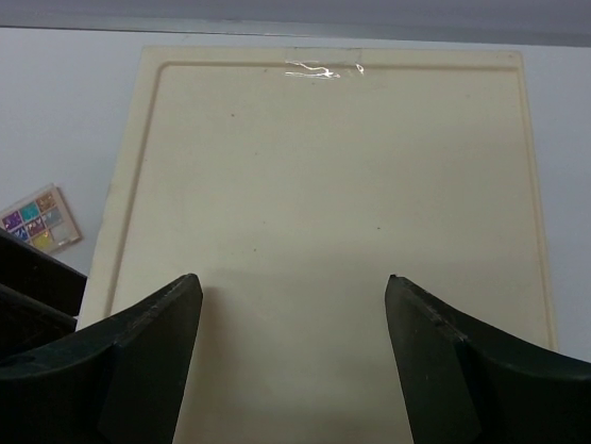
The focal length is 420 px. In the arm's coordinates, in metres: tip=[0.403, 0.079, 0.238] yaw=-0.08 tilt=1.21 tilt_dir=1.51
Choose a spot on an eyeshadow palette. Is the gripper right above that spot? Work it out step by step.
Eyeshadow palette: pixel (36, 216)
Spot straight below the gripper: (291, 288)
Offset right in the image ≈ -0.281 m
Offset up in the image ≈ 0.126 m
Image right, in the arm's axes = (cos(yaw), sin(yaw)) = (cos(-0.08), sin(-0.08)) = (0.997, -0.080)
Image up, in the arm's axes = (-sin(yaw), cos(yaw)) = (0.080, 0.997)
Move = offset right * image right + offset up * image up = -0.281 * (0.997, -0.080) + 0.126 * (0.080, 0.997) = (-0.270, 0.148) m
Target = tip + move = (0.403, 0.079) + (-0.270, 0.148) = (0.133, 0.227) m
Distance to move = sqrt((-0.270)^2 + 0.148^2) = 0.308 m
Lined up (within 0.02 m)? 0.308 >= 0.02, so no
